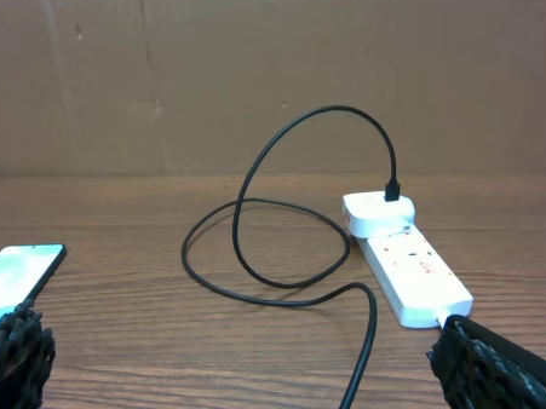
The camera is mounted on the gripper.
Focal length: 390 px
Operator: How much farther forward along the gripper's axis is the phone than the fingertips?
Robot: 24.9cm.
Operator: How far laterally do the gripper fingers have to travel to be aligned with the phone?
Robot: 24.7cm to the left.
